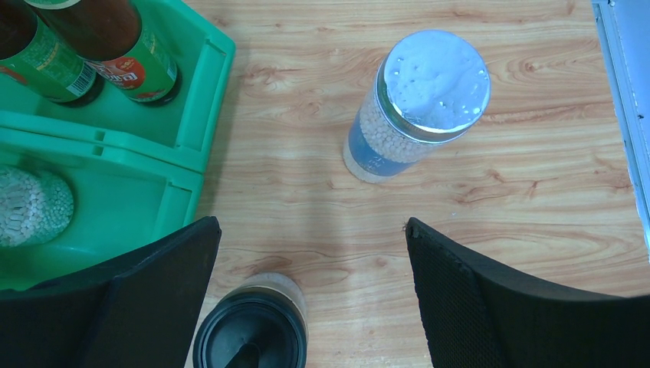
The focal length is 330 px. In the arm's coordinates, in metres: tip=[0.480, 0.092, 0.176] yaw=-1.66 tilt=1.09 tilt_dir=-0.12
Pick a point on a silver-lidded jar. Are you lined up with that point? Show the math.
Silver-lidded jar: at (436, 81)
Where the gripper would land if it went straight down: (306, 240)
Error right in the picture ≈ 0.063 m
Error up in the picture ≈ 0.072 m
Picture right, in the arm's axes = (cos(yaw), sin(yaw)) = (cos(-1.66), sin(-1.66)) = (-0.089, -0.996)
Picture up, in the arm's axes = (-sin(yaw), cos(yaw)) = (0.996, -0.089)
Move = error right * picture right + error up * picture up = 0.063 * (-0.089, -0.996) + 0.072 * (0.996, -0.089) = (0.066, -0.069) m
Goal = tip + move = (0.480, 0.092) + (0.066, -0.069) = (0.546, 0.023) m
Length of the move = sqrt(0.066^2 + (-0.069)^2) = 0.095 m
Lined up (within 0.02 m)? 0.095 >= 0.02, so no
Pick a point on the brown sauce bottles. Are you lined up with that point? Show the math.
Brown sauce bottles: at (116, 42)
Where the gripper would land if it went straight down: (306, 240)
Error right in the picture ≈ -0.127 m
Error up in the picture ≈ 0.123 m
Picture right, in the arm's axes = (cos(yaw), sin(yaw)) = (cos(-1.66), sin(-1.66)) = (-0.089, -0.996)
Picture up, in the arm's axes = (-sin(yaw), cos(yaw)) = (0.996, -0.089)
Move = error right * picture right + error up * picture up = -0.127 * (-0.089, -0.996) + 0.123 * (0.996, -0.089) = (0.134, 0.116) m
Goal = tip + move = (0.480, 0.092) + (0.134, 0.116) = (0.614, 0.208) m
Length of the move = sqrt(0.134^2 + 0.116^2) = 0.177 m
Lined up (within 0.02 m)? 0.177 >= 0.02, so no
